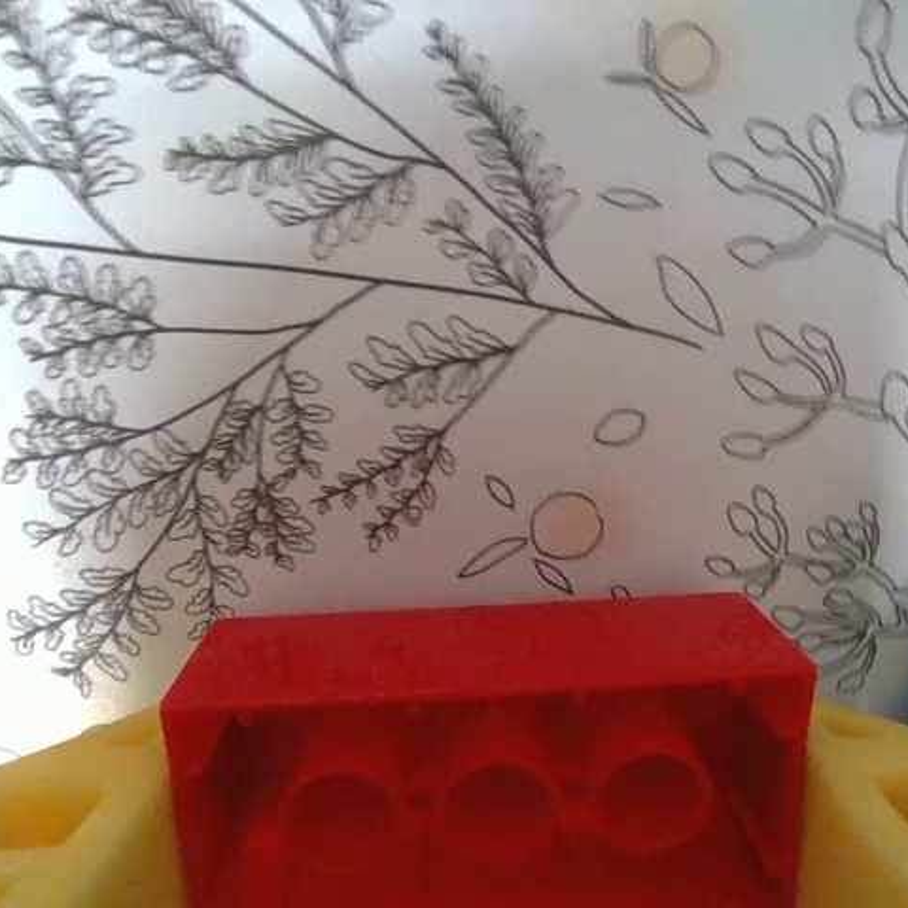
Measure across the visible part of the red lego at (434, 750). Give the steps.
Physical size ~ 6.5 cm
Endpoints: (167, 750), (804, 750)
Size in pixels = 804 - 167 = 637 px
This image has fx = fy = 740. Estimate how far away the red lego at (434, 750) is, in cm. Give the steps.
Distance from the camera = focal length * physical size / size in pixels = 740 * 6.5 / 637 = 7.6 cm
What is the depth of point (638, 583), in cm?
9.4
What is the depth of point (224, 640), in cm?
8.5
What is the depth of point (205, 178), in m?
0.080
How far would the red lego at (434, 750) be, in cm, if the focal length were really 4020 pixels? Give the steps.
Distance from the camera = focal length * physical size / size in pixels = 4020 * 6.5 / 637 = 41.0 cm
